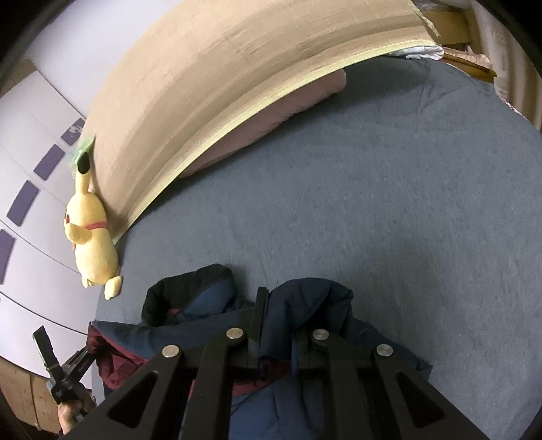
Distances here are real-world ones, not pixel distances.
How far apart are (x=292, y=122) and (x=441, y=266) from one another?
39.8 cm

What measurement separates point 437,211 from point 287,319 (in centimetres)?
21.6

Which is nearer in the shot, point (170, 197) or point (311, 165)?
point (311, 165)

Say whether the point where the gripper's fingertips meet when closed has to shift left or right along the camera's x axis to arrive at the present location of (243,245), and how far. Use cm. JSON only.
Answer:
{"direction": "left", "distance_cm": 4.5}

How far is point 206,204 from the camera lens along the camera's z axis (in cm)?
39.9

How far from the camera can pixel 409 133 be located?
0.820 feet

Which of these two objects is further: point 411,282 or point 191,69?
point 191,69

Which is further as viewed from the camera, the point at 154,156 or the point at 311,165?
the point at 154,156

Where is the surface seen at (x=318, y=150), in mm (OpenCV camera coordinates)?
(76, -146, 323)

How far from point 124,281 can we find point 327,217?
1.682ft

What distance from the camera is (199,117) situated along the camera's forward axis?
32.2 centimetres

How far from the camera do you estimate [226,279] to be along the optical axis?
23.8 centimetres

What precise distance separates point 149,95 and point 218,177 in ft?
0.802

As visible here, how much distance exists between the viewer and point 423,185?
0.206 metres

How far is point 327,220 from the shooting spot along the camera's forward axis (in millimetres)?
253

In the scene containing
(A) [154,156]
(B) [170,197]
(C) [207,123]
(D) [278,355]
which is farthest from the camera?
(B) [170,197]

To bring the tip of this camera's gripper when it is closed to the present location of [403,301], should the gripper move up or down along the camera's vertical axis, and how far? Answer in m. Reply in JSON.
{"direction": "down", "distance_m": 0.025}

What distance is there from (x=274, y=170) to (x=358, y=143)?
0.151 meters

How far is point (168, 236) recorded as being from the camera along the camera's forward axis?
1.377ft

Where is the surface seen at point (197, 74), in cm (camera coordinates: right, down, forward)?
(-13.0, -27.8, 25.6)

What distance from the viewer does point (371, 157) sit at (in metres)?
0.265

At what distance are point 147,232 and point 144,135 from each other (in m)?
0.258

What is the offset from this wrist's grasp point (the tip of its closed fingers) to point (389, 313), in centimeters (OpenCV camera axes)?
(11.0, 3.7, 3.9)

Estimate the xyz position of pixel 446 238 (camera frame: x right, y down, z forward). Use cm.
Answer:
(18.6, 0.0, 16.7)

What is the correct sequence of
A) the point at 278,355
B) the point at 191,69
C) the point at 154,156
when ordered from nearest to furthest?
the point at 278,355
the point at 191,69
the point at 154,156

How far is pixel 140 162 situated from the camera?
390 mm

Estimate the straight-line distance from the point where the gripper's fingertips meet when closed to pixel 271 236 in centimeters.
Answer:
15.9
